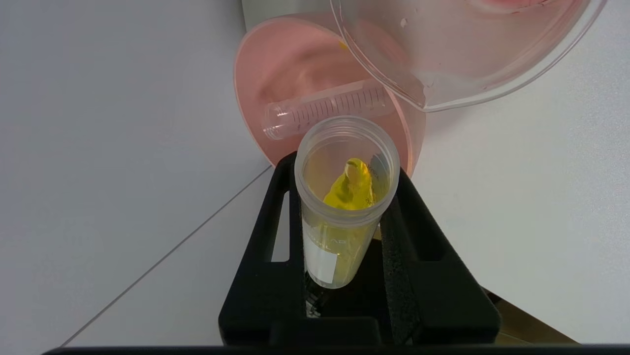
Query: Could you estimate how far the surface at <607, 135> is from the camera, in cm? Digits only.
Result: 17.9
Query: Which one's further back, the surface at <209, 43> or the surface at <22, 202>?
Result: surface at <209, 43>
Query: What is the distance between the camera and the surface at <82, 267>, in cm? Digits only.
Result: 28.2
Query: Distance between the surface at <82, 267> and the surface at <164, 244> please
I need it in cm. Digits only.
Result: 8.1
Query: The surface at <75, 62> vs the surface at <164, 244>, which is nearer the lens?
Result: surface at <75, 62>
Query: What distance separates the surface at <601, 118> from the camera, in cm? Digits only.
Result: 17.6
